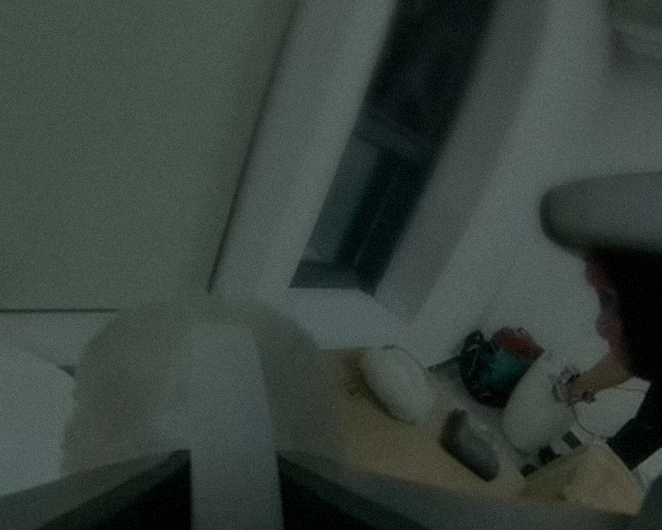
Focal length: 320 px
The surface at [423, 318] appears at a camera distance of 1.5 m.
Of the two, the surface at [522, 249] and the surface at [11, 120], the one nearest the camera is the surface at [11, 120].
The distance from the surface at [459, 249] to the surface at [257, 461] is 1.3 m.
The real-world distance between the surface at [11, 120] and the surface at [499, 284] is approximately 2.4 m.
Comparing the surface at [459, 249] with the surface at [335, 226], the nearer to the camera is the surface at [459, 249].
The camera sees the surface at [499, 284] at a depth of 2.1 m.
